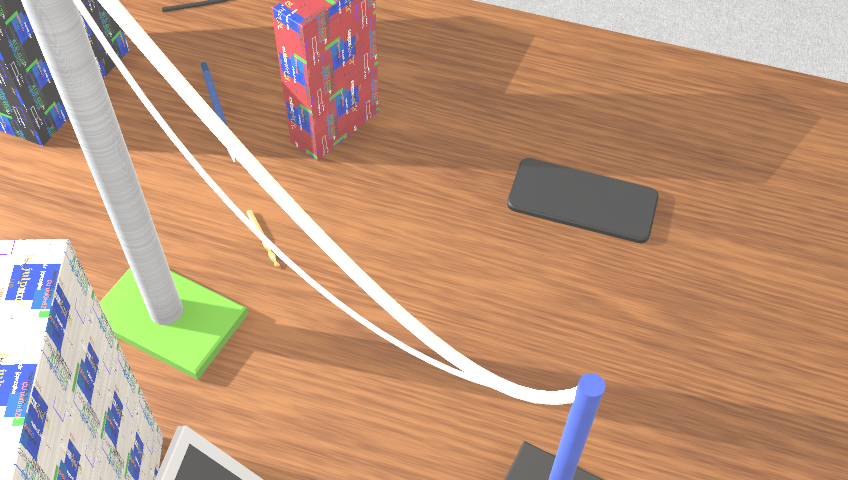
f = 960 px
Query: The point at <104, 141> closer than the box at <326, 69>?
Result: Yes
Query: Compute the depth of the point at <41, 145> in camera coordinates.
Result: About 983mm
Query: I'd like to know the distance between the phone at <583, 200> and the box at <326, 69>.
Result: About 279mm
